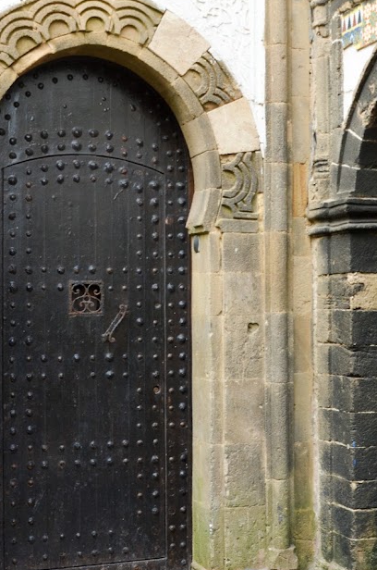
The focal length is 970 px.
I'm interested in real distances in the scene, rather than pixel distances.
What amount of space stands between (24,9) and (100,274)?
1.57m

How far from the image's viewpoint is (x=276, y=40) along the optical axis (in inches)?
229

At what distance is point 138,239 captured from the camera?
19.2 ft

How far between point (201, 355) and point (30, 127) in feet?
5.53

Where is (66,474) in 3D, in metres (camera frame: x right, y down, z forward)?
(-0.71, 1.10, 5.73)

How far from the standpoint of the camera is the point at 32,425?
223 inches

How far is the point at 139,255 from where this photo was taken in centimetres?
586

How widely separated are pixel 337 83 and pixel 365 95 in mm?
316

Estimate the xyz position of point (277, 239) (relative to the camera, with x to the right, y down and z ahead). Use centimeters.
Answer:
(54, -28, 582)

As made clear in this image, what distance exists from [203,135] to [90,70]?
0.78 meters

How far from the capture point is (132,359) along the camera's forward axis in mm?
5848

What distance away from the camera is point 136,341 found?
5.86m

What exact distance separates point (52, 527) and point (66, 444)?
0.49m

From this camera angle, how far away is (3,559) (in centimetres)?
563

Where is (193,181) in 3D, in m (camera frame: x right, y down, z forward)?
(0.03, -0.64, 5.96)

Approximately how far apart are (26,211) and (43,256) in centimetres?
28

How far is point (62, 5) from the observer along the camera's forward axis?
5.49 meters

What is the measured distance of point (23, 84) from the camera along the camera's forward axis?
5.65m
